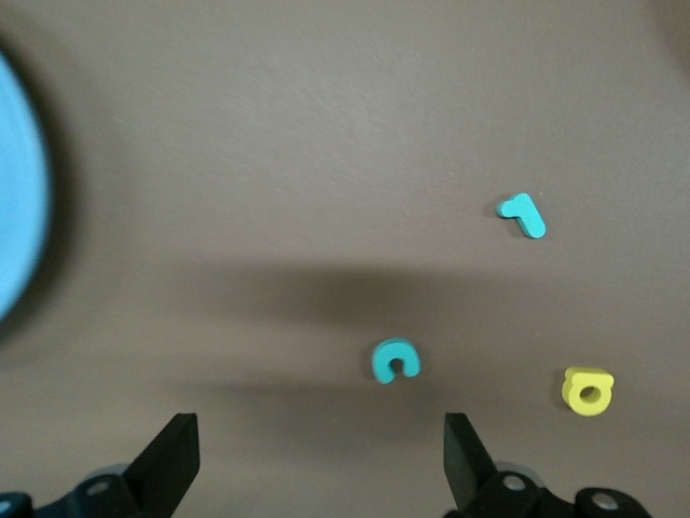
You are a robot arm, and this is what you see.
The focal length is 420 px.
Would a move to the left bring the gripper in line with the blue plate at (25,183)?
Yep
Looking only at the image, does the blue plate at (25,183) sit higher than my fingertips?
Yep
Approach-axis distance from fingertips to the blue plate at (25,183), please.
42 millimeters
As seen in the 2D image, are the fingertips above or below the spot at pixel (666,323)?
Below
